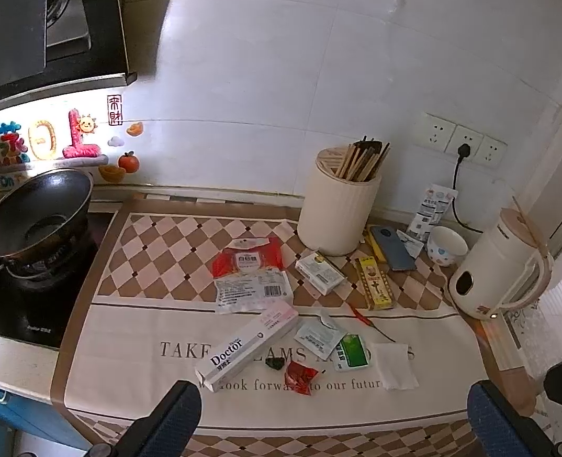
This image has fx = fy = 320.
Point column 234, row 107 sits 68cm from the camera.
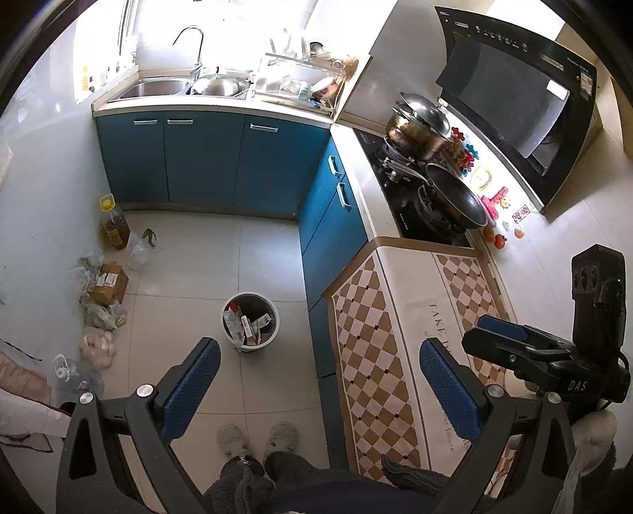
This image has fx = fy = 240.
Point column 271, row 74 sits 82cm from the camera.
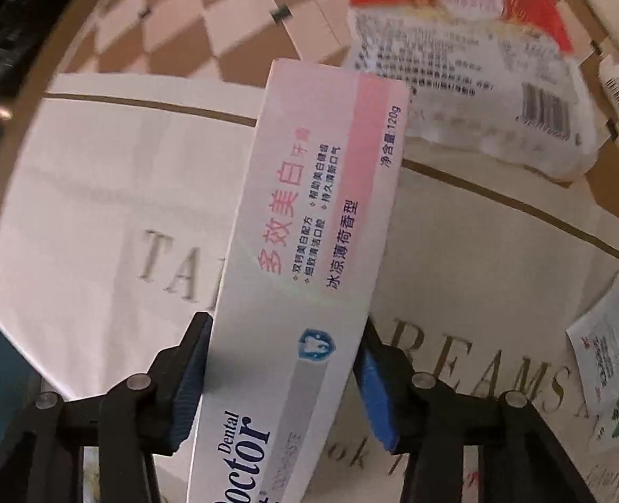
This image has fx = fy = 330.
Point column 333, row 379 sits 9cm from the camera.
